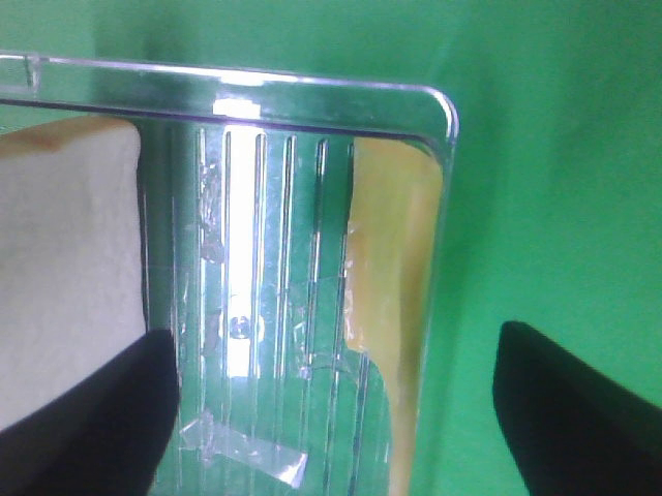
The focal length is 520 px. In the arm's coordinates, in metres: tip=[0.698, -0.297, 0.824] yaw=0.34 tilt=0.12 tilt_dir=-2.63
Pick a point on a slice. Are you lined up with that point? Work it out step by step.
Slice: pixel (396, 195)
Where the gripper would land: (350, 242)
Offset right in the image ≈ 0.014 m
Offset up in the image ≈ 0.023 m
Image right, in the arm's axes = (cos(yaw), sin(yaw)) = (cos(0.34), sin(0.34)) = (0.943, 0.333)
Image up, in the arm's axes = (-sin(yaw), cos(yaw)) = (-0.333, 0.943)
Move = offset right × image right + offset up × image up = 0.014 × (0.943, 0.333) + 0.023 × (-0.333, 0.943) = (0.006, 0.026) m
Target = tip + move = (0.698, -0.297) + (0.006, 0.026) = (0.704, -0.271) m
Distance to move = √(0.006² + 0.026²) = 0.027 m
Lined up (within 0.02 m)? 0.027 ≥ 0.02, so no
